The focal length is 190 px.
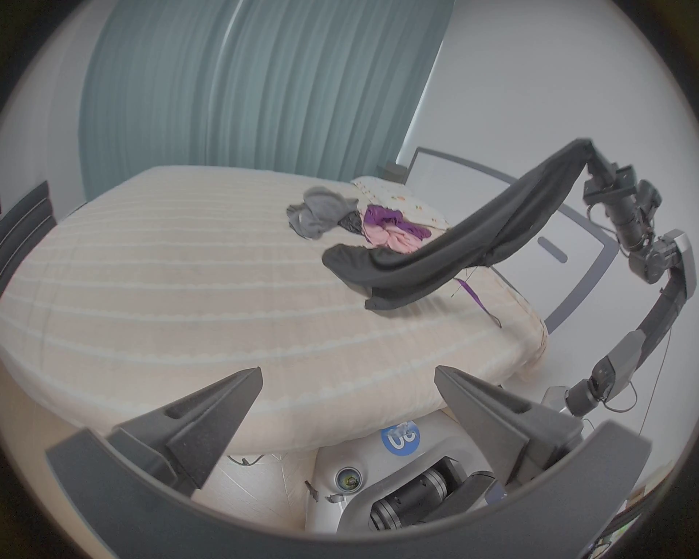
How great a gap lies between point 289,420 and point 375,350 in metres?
0.179

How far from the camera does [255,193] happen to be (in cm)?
73.6

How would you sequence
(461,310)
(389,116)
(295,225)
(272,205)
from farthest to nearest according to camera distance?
1. (389,116)
2. (272,205)
3. (295,225)
4. (461,310)

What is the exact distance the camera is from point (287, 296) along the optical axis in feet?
1.174

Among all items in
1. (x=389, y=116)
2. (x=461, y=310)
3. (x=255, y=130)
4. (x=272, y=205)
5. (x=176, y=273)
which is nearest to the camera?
(x=176, y=273)

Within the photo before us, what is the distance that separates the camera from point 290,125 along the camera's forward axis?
120.6 centimetres

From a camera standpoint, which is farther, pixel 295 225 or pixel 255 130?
pixel 255 130

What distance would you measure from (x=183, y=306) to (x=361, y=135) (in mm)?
1795

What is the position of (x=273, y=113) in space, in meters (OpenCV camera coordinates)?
(-0.588, -1.291, 1.102)

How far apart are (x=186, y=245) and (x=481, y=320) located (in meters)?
0.820

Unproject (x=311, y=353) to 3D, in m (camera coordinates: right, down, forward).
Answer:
(-0.060, 0.117, 0.282)

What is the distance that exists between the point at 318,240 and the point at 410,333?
0.367 meters

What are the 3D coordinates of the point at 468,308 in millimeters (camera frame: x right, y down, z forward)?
(357, 87, 501)

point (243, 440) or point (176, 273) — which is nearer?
point (243, 440)

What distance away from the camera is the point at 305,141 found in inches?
52.19

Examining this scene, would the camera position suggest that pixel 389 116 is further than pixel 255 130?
Yes

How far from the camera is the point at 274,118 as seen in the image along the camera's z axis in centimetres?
113.3

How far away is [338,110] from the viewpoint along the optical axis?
120.9 centimetres

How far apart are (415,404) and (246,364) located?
27.5 centimetres

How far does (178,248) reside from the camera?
14.04 inches

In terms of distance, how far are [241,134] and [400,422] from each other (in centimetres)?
189.6

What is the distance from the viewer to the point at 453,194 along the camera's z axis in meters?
1.015

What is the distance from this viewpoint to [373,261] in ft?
1.416
